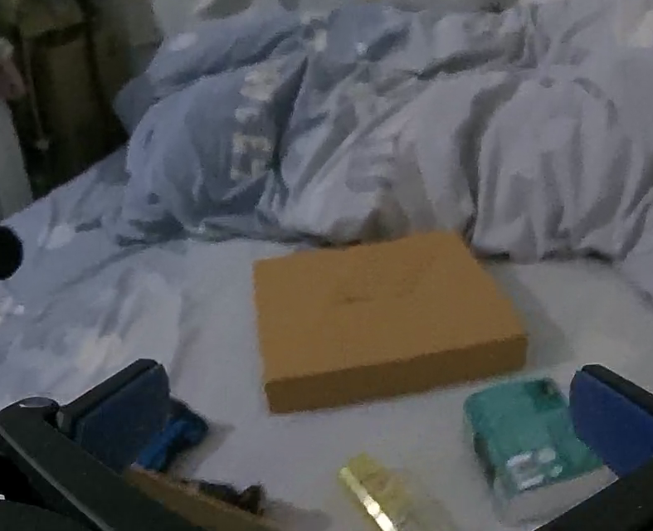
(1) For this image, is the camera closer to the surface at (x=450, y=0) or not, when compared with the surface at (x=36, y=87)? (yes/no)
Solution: Yes.
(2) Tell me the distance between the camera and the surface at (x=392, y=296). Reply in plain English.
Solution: 77 centimetres or so.
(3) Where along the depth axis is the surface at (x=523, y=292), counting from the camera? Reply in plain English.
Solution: I'd estimate 82 centimetres.
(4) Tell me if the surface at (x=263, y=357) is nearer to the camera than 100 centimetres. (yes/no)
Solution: Yes.
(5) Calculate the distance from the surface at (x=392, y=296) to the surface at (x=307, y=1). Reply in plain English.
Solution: About 95 centimetres.
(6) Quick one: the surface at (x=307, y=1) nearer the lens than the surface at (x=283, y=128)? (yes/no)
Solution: No.
